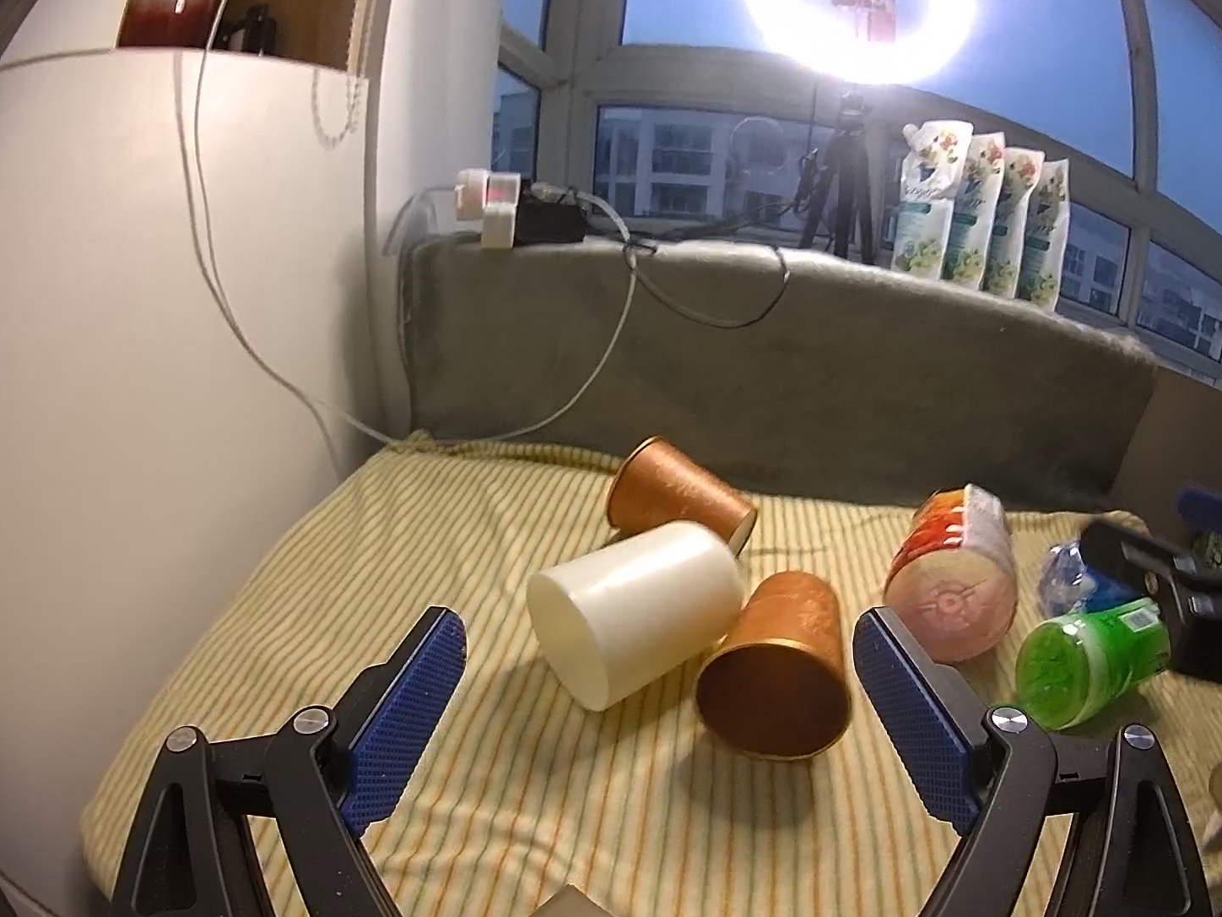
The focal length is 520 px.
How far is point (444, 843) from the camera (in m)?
0.163
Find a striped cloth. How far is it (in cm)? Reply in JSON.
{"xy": [788, 880], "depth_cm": 15.9}
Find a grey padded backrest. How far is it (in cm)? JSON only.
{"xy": [891, 388], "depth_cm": 45.0}
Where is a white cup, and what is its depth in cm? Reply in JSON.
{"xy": [624, 613], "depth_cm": 22.2}
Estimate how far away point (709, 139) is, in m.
1.048
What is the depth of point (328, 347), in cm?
42.0
